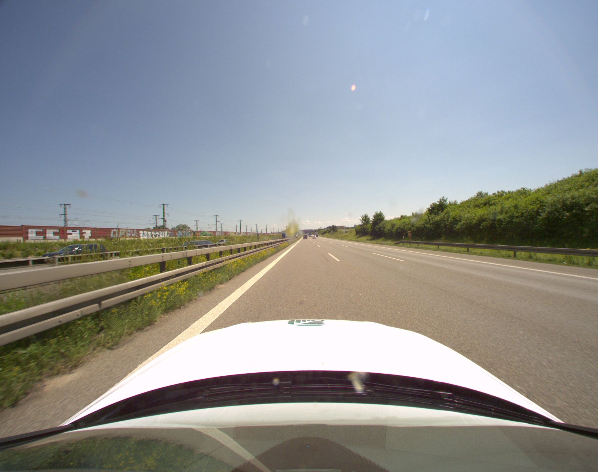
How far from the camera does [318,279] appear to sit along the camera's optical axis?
777 cm

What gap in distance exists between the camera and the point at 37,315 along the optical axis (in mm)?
2596

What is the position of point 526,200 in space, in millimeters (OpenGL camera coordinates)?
(22451, 3355, -22460)

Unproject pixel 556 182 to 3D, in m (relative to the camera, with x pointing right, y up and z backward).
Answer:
(26.36, 5.37, -23.25)

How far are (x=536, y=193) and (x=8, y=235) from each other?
62.6 meters

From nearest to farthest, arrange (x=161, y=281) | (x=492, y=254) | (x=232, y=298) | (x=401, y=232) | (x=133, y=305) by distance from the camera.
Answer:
(x=133, y=305) → (x=161, y=281) → (x=232, y=298) → (x=492, y=254) → (x=401, y=232)

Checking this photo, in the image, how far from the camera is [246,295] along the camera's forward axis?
578 cm

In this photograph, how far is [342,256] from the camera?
51.4 ft

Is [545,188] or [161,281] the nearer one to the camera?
[161,281]

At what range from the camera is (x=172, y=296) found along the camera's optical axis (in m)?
4.72

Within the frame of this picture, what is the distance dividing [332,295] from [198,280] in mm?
3744

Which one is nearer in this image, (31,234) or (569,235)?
(569,235)

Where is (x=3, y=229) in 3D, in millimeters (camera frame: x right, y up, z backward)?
(-37592, 632, -28099)

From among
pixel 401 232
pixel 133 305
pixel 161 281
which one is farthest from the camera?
pixel 401 232

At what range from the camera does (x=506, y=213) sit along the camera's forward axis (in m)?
22.8

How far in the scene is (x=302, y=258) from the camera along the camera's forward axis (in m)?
15.0

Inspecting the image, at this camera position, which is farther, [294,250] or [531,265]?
[294,250]

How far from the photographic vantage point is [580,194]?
1782cm

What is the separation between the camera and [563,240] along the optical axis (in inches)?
746

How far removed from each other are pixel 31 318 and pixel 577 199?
96.9 feet

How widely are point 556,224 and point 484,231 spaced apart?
7.60 meters

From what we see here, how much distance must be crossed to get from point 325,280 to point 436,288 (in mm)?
3210

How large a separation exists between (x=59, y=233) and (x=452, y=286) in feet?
165
